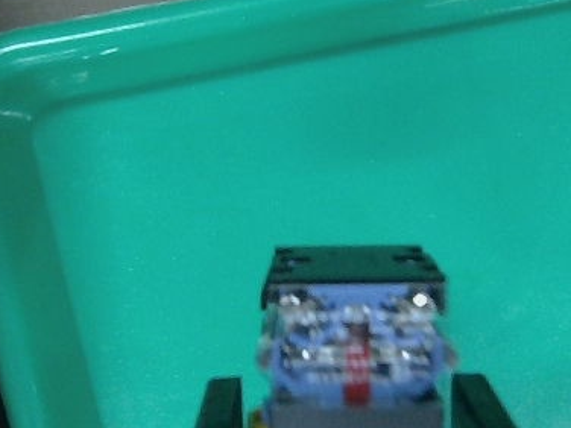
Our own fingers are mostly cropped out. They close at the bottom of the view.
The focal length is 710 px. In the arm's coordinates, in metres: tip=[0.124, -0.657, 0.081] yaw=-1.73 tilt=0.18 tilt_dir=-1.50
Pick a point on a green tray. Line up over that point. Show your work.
Green tray: pixel (542, 110)
Going straight down, the gripper lands at: (346, 416)
Gap right in the picture ≈ 0.090 m
Gap up in the picture ≈ 0.068 m
Picture right, in the arm's axes = (cos(yaw), sin(yaw)) = (cos(-1.73), sin(-1.73)) = (-0.159, -0.987)
Picture up, in the arm's axes = (-sin(yaw), cos(yaw)) = (0.987, -0.159)
Move = gap right × picture right + gap up × picture up = 0.090 × (-0.159, -0.987) + 0.068 × (0.987, -0.159) = (0.053, -0.100) m
New position = tip + move = (0.124, -0.657) + (0.053, -0.100) = (0.177, -0.757) m
Distance to move = √(0.053² + (-0.100)²) = 0.113 m
Already lined up (within 0.02 m)? 0.113 ≥ 0.02, so no
